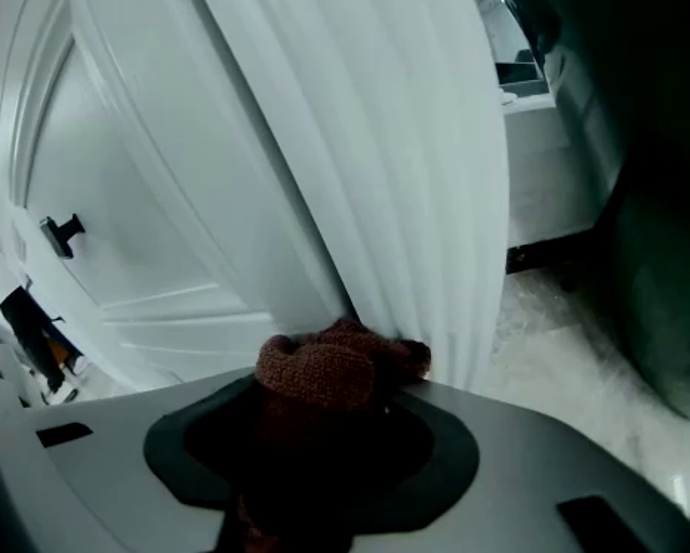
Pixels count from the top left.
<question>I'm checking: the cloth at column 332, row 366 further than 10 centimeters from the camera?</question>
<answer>nope</answer>
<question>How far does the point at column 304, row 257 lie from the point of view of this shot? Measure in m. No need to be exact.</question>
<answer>0.07 meters</answer>
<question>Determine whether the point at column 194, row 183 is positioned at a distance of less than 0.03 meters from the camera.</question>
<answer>nope</answer>
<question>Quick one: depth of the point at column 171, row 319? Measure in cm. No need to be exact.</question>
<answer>11 centimeters</answer>
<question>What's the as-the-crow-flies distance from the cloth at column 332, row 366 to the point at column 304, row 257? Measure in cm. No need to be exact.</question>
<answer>4 centimeters</answer>
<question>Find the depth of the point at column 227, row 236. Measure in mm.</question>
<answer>68 millimeters</answer>
